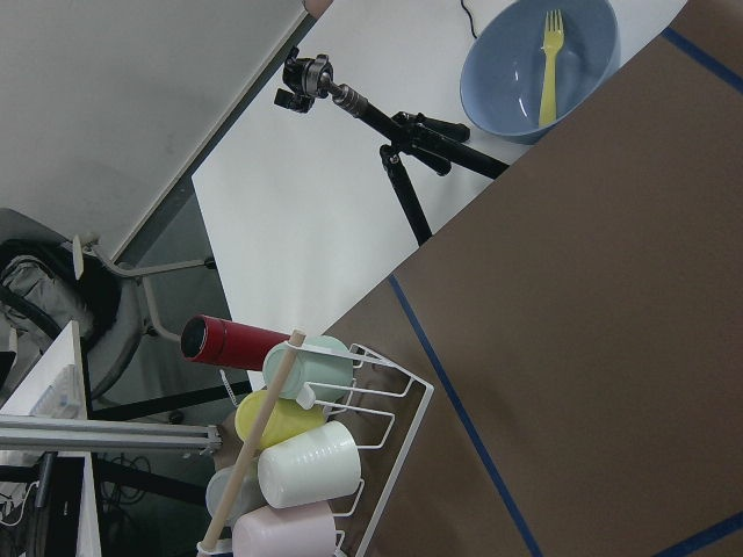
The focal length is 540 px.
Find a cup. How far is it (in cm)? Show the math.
Pixel: (314, 467)
Endpoints: (257, 476), (357, 454)
Size in the image = sqrt((357 - 257)**2 + (476 - 454)**2) = 102 px
Real size ~ 9.9 cm
Depth = focal length * real size / size in the image = 540 * 9.9 / 102 = 52.4 cm
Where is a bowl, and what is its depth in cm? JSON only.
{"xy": [502, 80], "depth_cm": 71.5}
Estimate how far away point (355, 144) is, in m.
0.949
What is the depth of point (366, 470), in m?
0.637
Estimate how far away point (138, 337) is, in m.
1.913
